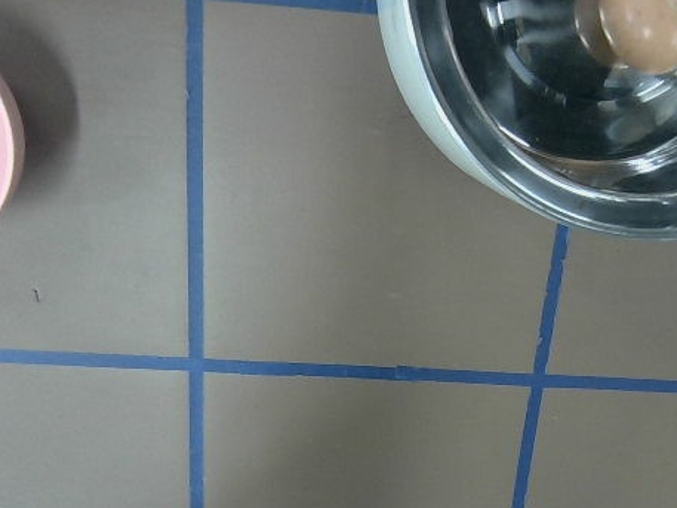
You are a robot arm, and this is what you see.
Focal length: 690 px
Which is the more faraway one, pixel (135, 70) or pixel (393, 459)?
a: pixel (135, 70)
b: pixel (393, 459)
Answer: b: pixel (393, 459)
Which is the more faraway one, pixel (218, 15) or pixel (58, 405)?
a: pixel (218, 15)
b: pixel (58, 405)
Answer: b: pixel (58, 405)
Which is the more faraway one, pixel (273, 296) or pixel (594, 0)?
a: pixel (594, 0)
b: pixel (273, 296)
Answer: b: pixel (273, 296)
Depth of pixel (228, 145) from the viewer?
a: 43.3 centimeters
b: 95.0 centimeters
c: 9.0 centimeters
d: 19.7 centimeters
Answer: a: 43.3 centimeters
